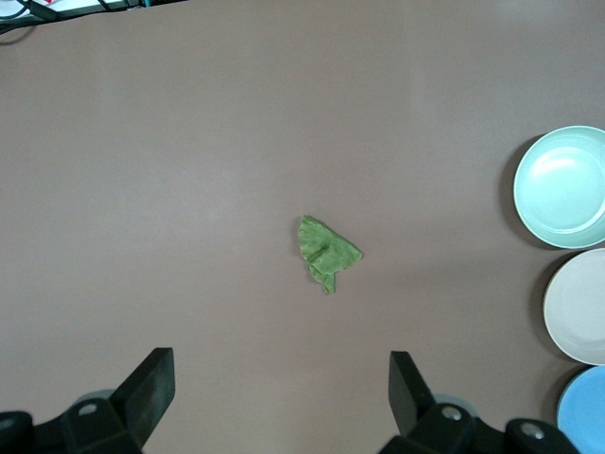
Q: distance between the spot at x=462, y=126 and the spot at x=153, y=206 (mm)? 539
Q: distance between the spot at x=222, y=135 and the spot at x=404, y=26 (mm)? 351
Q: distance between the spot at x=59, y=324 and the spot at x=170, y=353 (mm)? 629
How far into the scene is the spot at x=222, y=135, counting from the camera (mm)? 616
